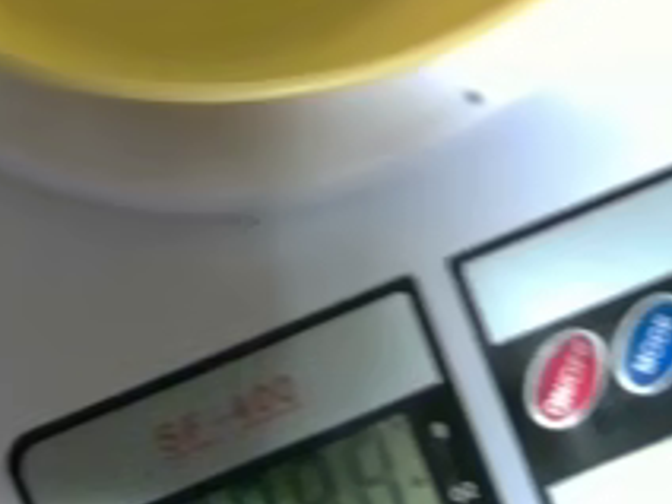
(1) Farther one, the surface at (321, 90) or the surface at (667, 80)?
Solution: the surface at (667, 80)
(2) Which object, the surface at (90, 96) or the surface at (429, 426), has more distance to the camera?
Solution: the surface at (429, 426)
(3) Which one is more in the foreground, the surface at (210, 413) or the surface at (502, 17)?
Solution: the surface at (502, 17)
